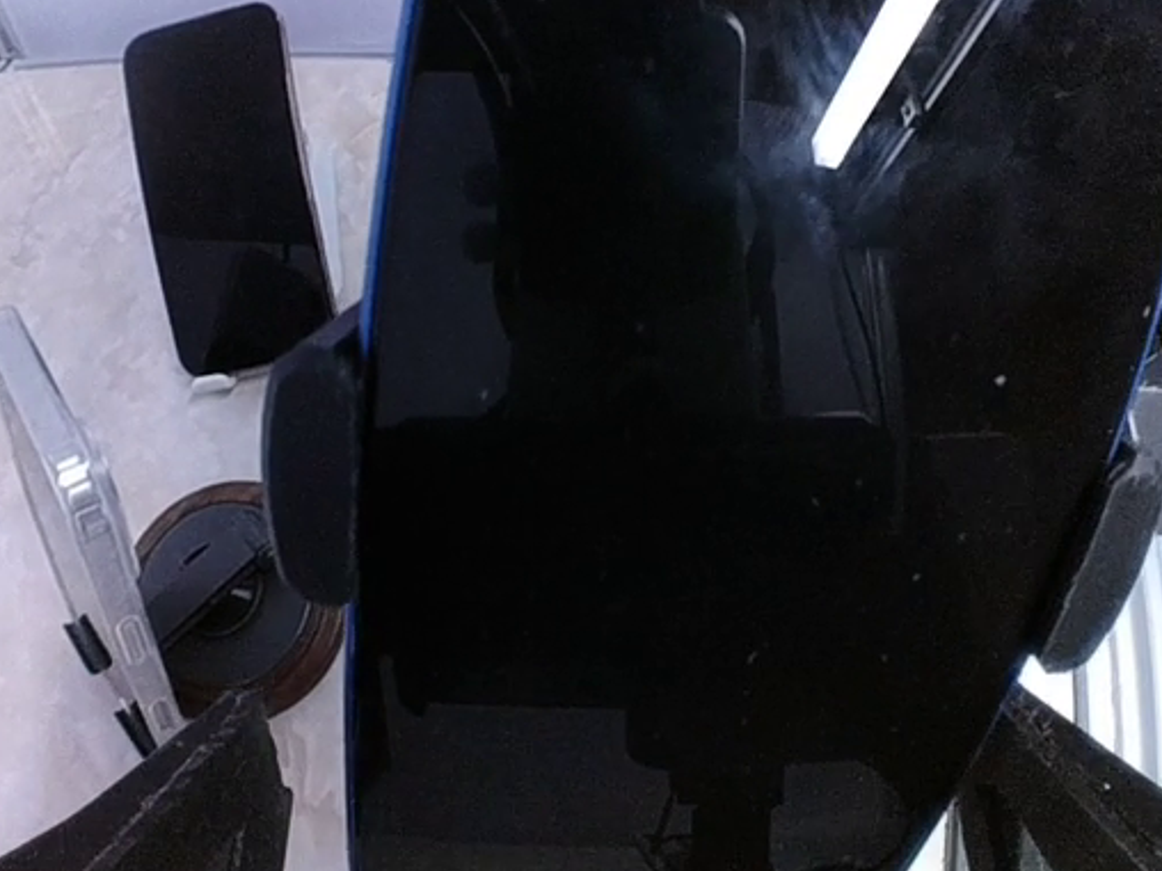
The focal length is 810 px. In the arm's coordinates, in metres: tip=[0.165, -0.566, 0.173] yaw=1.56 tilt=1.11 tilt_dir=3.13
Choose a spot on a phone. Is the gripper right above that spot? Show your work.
Phone: pixel (765, 362)
Where the gripper would land: (618, 739)
Error right in the image ≈ 0.013 m
Error up in the image ≈ 0.021 m
Image right, in the arm's axes = (cos(yaw), sin(yaw)) = (cos(1.56), sin(1.56)) = (0.011, 1.000)
Image up, in the arm's axes = (-sin(yaw), cos(yaw)) = (-1.000, 0.011)
Move = error right × image right + error up × image up = 0.013 × (0.011, 1.000) + 0.021 × (-1.000, 0.011) = (-0.021, 0.013) m
New position = tip + move = (0.165, -0.566) + (-0.021, 0.013) = (0.144, -0.553) m
Length of the move = √((-0.021)² + 0.013²) = 0.025 m
Lined up (within 0.02 m)? 0.025 ≥ 0.02, so no
